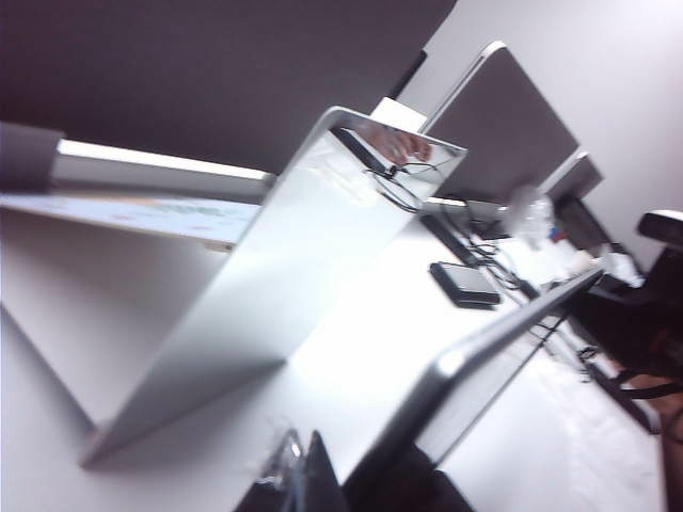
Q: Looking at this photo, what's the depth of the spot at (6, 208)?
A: about 0.338 m
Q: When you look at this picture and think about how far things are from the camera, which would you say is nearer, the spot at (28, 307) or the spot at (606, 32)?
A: the spot at (28, 307)
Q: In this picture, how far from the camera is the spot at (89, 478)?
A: about 0.257 m
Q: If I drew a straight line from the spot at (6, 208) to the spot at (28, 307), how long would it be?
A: about 0.097 m
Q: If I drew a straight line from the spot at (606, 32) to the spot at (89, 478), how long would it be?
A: about 1.745 m
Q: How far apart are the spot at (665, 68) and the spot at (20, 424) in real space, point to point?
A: about 1.742 m
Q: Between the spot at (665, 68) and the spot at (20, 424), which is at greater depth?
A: the spot at (665, 68)
